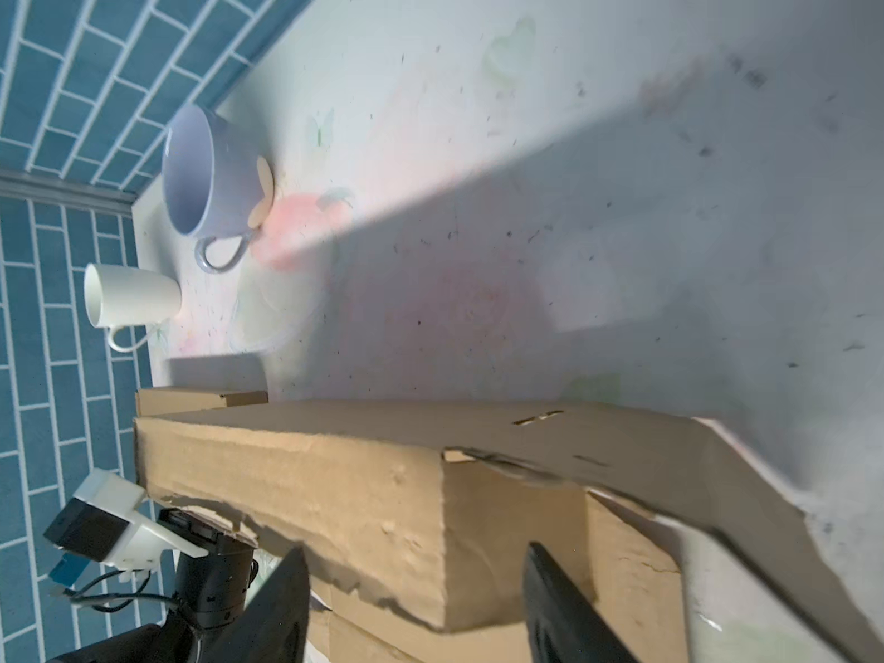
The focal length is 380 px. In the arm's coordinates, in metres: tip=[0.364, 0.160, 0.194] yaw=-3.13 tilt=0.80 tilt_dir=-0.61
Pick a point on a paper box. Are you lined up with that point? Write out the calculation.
Paper box: pixel (336, 474)
Where the gripper would land if it went straight down: (429, 550)
Offset right in the picture ≈ -0.039 m
Offset up in the picture ≈ 0.010 m
Picture right, in the arm's axes = (cos(yaw), sin(yaw)) = (cos(-3.13), sin(-3.13)) = (-1.000, -0.012)
Picture up, in the arm's axes = (-sin(yaw), cos(yaw)) = (0.012, -1.000)
Move = offset right × picture right + offset up × picture up = -0.039 × (-1.000, -0.012) + 0.010 × (0.012, -1.000) = (0.039, -0.010) m
New position = tip + move = (0.364, 0.160) + (0.039, -0.010) = (0.403, 0.150) m
Length of the move = √(0.039² + (-0.010)²) = 0.040 m
Lined up (within 0.02 m)? 0.040 ≥ 0.02, so no
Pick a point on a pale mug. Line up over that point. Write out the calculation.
Pale mug: pixel (218, 172)
Where the gripper would land if it went straight down: (429, 550)
Offset right in the picture ≈ -0.302 m
Offset up in the picture ≈ 0.195 m
Picture right, in the arm's axes = (cos(yaw), sin(yaw)) = (cos(-3.13), sin(-3.13)) = (-1.000, -0.012)
Picture up, in the arm's axes = (-sin(yaw), cos(yaw)) = (0.012, -1.000)
Move = offset right × picture right + offset up × picture up = -0.302 × (-1.000, -0.012) + 0.195 × (0.012, -1.000) = (0.304, -0.191) m
New position = tip + move = (0.364, 0.160) + (0.304, -0.191) = (0.668, -0.031) m
Length of the move = √(0.304² + (-0.191)²) = 0.359 m
Lined up before the move (within 0.02 m)? 0.359 ≥ 0.02, so no
